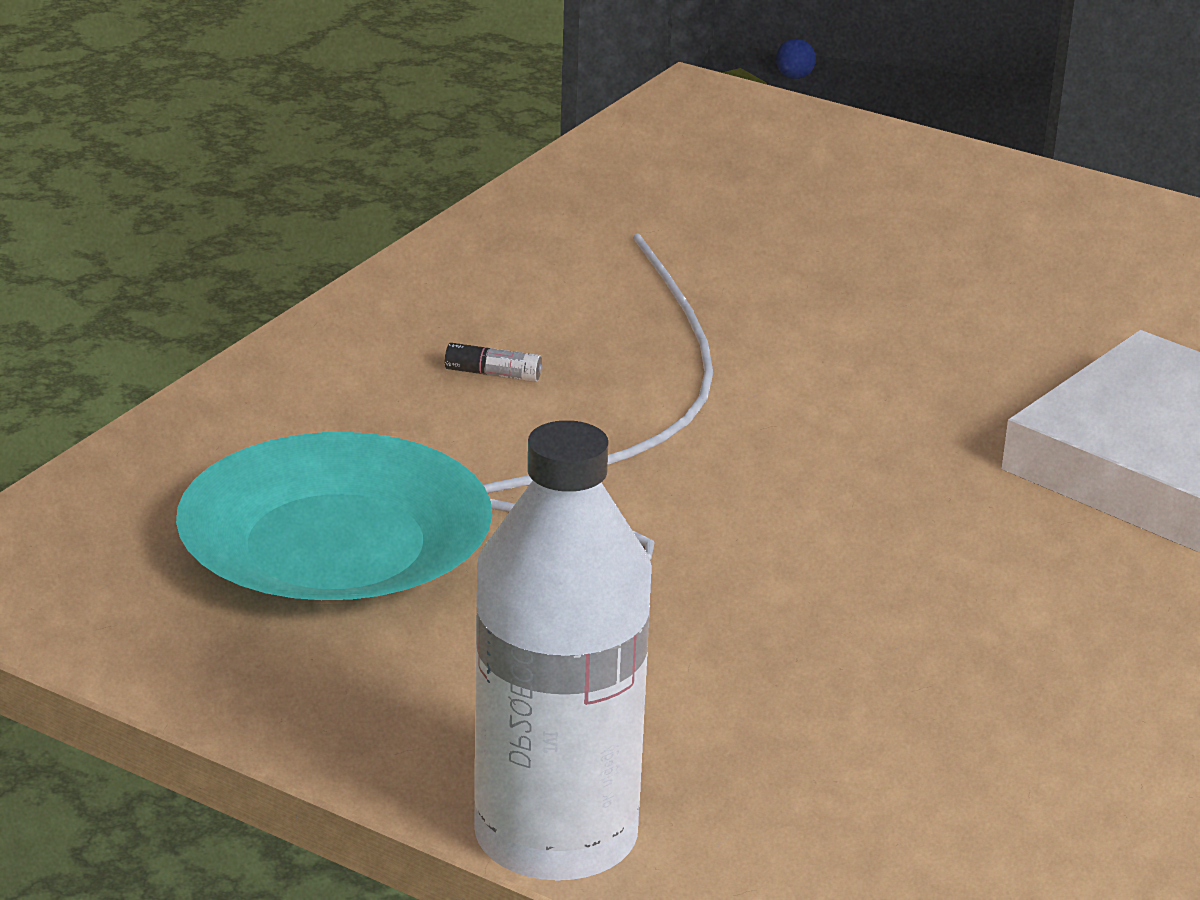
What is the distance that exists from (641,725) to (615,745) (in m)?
0.020

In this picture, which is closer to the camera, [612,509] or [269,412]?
[612,509]

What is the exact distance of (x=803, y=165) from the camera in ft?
5.345

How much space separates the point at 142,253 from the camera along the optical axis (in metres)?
3.576

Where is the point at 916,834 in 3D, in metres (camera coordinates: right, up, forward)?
(0.130, -0.157, 1.071)

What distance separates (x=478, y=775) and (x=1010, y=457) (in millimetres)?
394

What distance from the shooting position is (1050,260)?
1.527 metres

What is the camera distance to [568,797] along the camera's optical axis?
101.7 centimetres

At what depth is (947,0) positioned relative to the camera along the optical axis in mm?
2680

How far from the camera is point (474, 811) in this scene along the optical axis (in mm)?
1062

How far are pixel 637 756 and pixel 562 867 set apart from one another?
0.175ft

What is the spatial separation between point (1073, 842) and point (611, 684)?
0.215 m

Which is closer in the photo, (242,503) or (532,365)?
(242,503)

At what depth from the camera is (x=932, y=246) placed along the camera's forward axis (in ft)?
5.044

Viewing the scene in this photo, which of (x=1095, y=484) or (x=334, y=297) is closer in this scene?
(x=1095, y=484)

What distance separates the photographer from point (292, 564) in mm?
1219

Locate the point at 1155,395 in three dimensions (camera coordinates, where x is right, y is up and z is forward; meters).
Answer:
(0.282, 0.028, 1.330)
